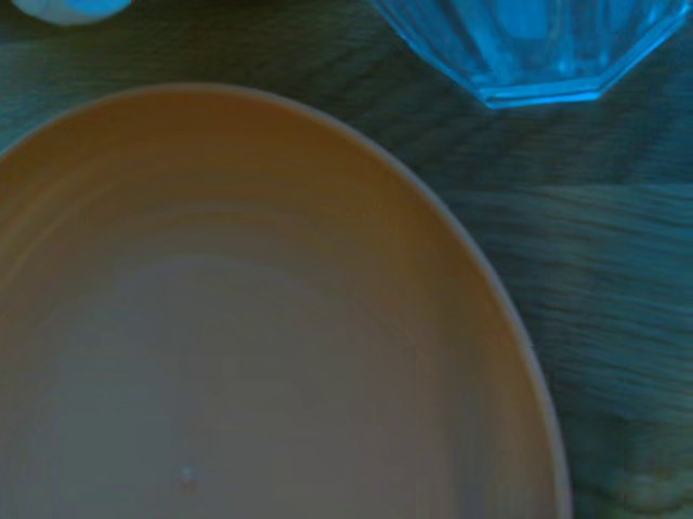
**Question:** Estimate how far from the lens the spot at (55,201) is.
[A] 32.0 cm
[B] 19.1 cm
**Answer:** B

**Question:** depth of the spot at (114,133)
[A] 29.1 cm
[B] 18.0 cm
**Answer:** B

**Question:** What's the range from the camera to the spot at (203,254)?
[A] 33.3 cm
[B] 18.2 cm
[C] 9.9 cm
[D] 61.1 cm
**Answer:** B

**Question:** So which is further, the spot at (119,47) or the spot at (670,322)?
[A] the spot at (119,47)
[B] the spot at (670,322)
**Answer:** A

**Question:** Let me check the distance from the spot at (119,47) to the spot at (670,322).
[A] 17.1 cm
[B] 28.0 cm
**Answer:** A

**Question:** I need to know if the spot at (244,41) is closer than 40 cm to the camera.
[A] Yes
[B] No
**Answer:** A

